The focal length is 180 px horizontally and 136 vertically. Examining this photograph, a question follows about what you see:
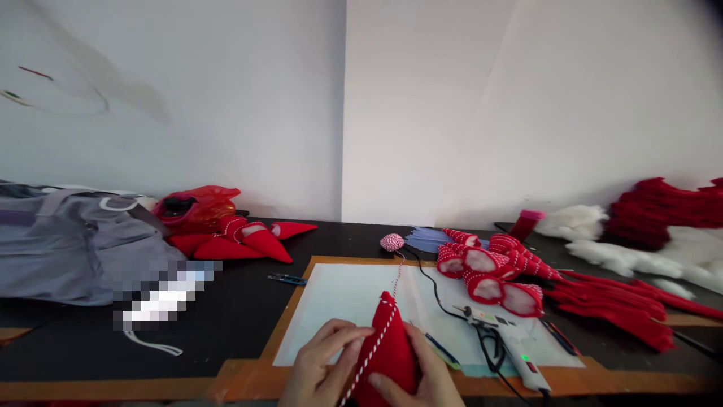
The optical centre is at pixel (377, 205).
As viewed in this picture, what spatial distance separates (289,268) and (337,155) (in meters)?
0.495

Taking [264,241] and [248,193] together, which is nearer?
[264,241]

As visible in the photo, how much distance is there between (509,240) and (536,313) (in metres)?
0.314

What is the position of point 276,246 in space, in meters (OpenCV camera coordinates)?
(-0.303, 0.163, 0.529)

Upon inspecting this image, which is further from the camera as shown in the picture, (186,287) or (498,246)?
(498,246)

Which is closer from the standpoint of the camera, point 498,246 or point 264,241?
point 264,241

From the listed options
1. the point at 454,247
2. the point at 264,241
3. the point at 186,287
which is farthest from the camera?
the point at 454,247

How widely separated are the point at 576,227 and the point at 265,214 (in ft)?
4.615

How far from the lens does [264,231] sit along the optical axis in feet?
1.845

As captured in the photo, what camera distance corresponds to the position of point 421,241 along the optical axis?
67.4 cm

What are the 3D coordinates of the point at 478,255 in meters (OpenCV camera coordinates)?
(0.258, 0.169, 0.454)

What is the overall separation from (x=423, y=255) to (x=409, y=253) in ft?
0.157

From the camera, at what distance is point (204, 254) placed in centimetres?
44.5

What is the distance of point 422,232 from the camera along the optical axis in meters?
0.728

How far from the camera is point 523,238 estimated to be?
759 mm

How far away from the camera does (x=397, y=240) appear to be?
59.2 cm

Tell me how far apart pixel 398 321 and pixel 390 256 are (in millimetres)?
351

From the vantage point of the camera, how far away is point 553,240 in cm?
83.5

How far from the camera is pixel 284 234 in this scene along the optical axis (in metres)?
0.582

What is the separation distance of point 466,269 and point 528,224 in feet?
1.451

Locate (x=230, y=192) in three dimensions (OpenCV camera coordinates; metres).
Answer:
(-0.578, -0.067, 0.693)

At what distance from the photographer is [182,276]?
0.393m

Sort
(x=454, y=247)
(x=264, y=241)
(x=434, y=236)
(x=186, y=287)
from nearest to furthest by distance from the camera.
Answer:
(x=186, y=287) → (x=264, y=241) → (x=454, y=247) → (x=434, y=236)
